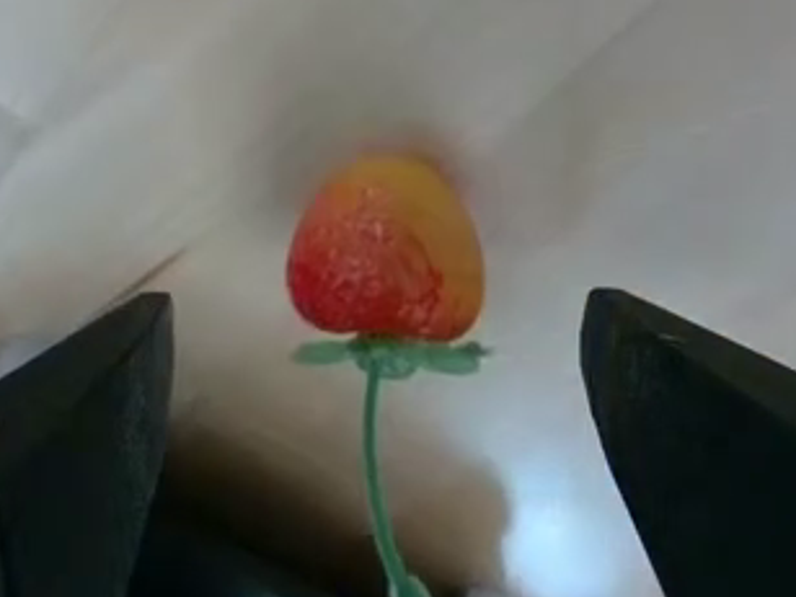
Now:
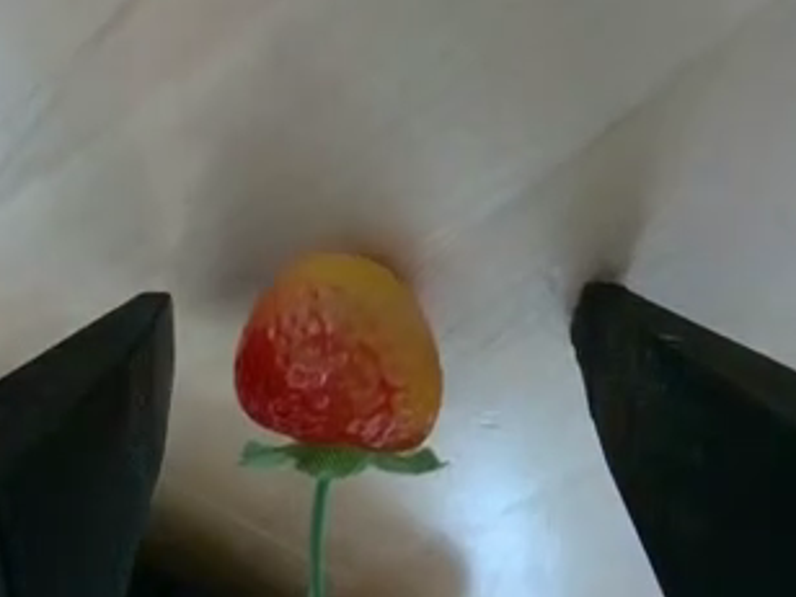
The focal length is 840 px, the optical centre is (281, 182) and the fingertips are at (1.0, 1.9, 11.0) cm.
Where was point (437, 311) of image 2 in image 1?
[476, 212]
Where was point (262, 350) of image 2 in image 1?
[314, 247]
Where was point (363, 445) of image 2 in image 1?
[411, 332]
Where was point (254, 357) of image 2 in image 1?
[306, 255]
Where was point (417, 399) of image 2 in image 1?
[462, 285]
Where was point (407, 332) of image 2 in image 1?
[450, 226]
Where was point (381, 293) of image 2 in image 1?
[425, 190]
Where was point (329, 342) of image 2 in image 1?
[378, 233]
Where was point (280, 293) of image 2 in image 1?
[331, 190]
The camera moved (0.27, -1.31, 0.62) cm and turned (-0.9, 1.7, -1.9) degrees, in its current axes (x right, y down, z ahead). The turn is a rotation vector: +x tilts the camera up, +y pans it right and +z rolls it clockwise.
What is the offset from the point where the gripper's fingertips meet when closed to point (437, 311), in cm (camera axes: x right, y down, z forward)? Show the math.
Same point in image 1: (476, 212)
Lens distortion: small
Corrected for the turn = (476, 212) rotated by (0.9, -1.7, 1.9) degrees = (449, 205)
Disparity in y = 205 − 311 = -106 px
Pixels from centre = 205 − 182 = 23 px
Depth = (focal length × move down − pixels from centre × move ahead) ÷ disparity = (840 × (-1.31) − 23 × 0.62) ÷ (-106) = (-1100.4 − 14.26) ÷ (-106) = -1114.66 ÷ (-106) = 10.5 cm
Right of the camera = (x − centre x) × depth ÷ focal length = (437 − 281) × 10.5 ÷ 840 = 1.9 cm
Down from the camera = (y − centre y) × depth ÷ focal length = (311 − 182) × 10.5 ÷ 840 = 1.6 cm
Offset = (right, down, depth) − fingertips = (1.9, 1.6, 10.5) − (1.0, 1.9, 11.0) = (0.9, -0.3, -0.5) cm
If I closed now, would that point be between the fingertips? yes
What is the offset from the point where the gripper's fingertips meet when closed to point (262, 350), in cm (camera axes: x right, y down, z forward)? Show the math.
Same point in image 1: (314, 247)
Lens distortion: small
Corrected for the turn = (314, 247) rotated by (0.9, -1.7, 1.9) degrees = (287, 234)
Disparity in y = 234 − 350 = -116 px
Pixels from centre = 234 − 182 = 52 px
Depth = (focal length × move down − pixels from centre × move ahead) ÷ disparity = (840 × (-1.31) − 52 × 0.62) ÷ (-116) = (-1100.4 − 32.24) ÷ (-116) = -1132.64 ÷ (-116) = 9.8 cm
Right of the camera = (x − centre x) × depth ÷ focal length = (262 − 281) × 9.8 ÷ 840 = -0.2 cm
Down from the camera = (y − centre y) × depth ÷ focal length = (350 − 182) × 9.8 ÷ 840 = 2.0 cm
Offset = (right, down, depth) − fingertips = (-0.2, 2.0, 9.8) − (1.0, 1.9, 11.0) = (-1.2, 0.1, -1.2) cm
If I closed now, would that point be between the fingertips? yes
